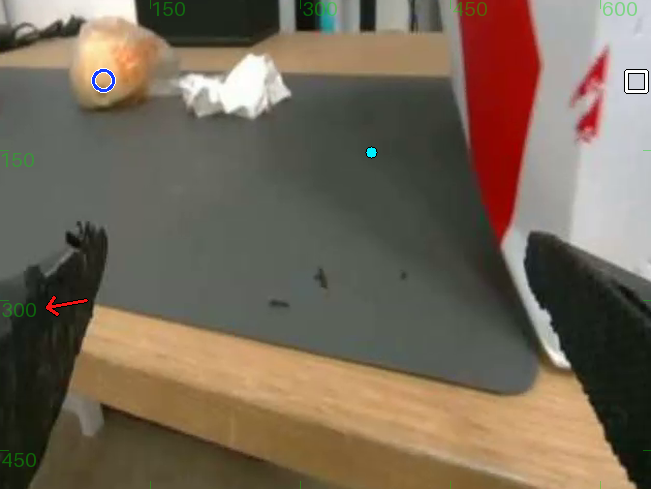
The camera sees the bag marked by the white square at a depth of 7.0 in.
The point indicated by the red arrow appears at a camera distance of 3.7 in.
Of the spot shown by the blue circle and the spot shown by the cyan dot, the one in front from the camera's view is the spot shown by the cyan dot.
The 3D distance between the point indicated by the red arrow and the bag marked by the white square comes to 7.3 in.
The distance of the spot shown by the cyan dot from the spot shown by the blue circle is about 11.0 in.
